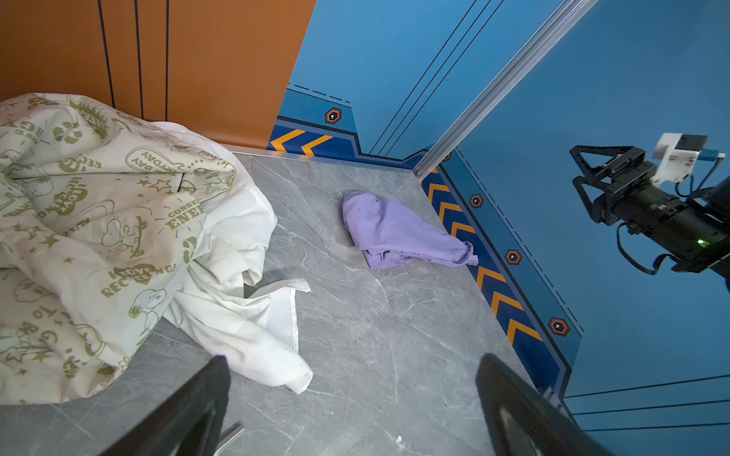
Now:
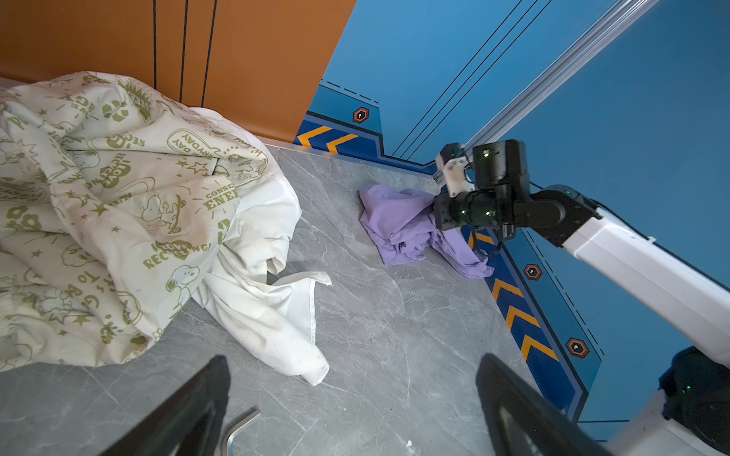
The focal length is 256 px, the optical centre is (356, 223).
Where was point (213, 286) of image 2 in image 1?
[186, 305]
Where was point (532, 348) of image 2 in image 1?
[517, 331]
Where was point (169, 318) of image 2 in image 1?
[136, 345]
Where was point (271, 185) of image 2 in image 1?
[242, 196]
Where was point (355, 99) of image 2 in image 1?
[326, 100]
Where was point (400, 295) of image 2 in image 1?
[384, 293]
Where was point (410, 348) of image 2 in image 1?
[396, 344]
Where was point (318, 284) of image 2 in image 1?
[298, 291]
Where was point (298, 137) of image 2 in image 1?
[271, 142]
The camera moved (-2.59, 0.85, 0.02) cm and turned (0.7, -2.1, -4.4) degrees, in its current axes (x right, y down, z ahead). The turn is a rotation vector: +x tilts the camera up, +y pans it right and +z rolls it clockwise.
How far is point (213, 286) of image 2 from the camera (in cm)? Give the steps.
Match in image 1: (186, 305)
Lens distortion: small
With the camera's turn undone = (186, 305) rotated by (-0.7, 2.1, 4.4) degrees = (193, 294)
Shift in x = 193 - 213 = -20 px
Pixels from centre = 193 - 356 = -163 px
Depth = (focal length * move right - pixels from centre * move ahead) / shift = (256 * (-2.59) - (-163) * 0.02) / (-20) = (-663.04 - (-3.26)) / (-20) = -659.78 / (-20) = 33.0 cm
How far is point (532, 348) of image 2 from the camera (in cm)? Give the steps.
Match in image 1: (517, 331)
Lens distortion: small, but non-square pixels can throw off triangulation
Depth by eye ~ 73.8 cm
